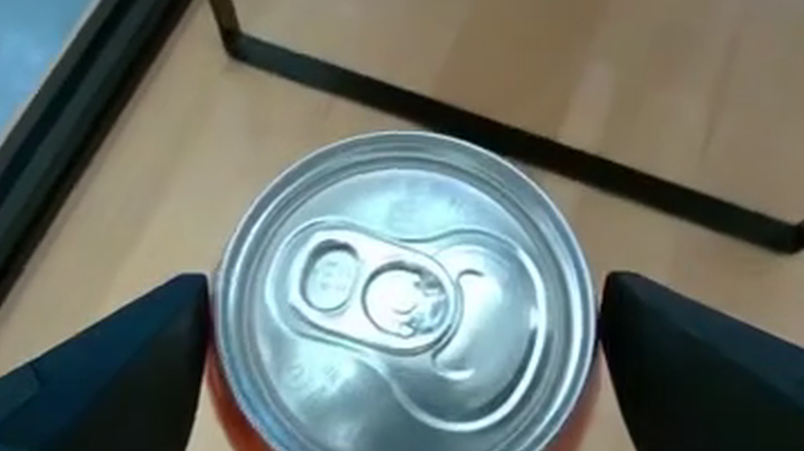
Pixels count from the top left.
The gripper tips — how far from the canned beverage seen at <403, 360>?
approx. 1 cm
